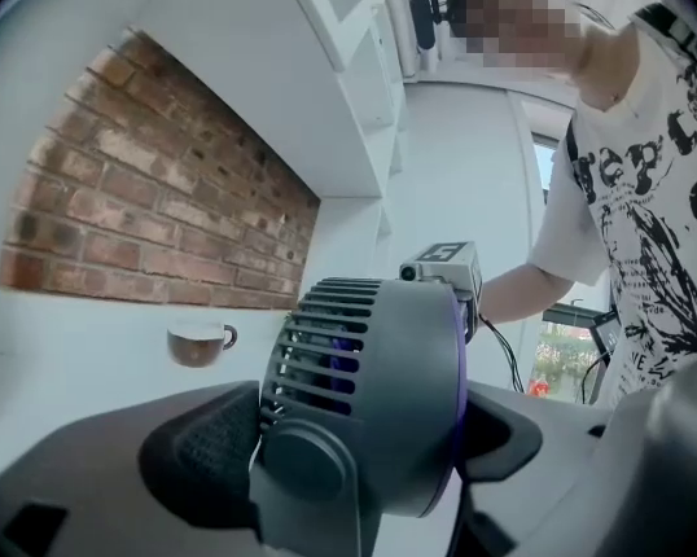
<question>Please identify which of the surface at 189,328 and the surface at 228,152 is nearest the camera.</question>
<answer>surface at 189,328</answer>
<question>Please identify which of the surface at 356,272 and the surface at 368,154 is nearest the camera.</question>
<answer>surface at 368,154</answer>
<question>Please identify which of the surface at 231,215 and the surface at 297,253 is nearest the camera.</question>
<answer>surface at 231,215</answer>
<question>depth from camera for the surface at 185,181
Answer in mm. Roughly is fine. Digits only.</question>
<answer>339</answer>
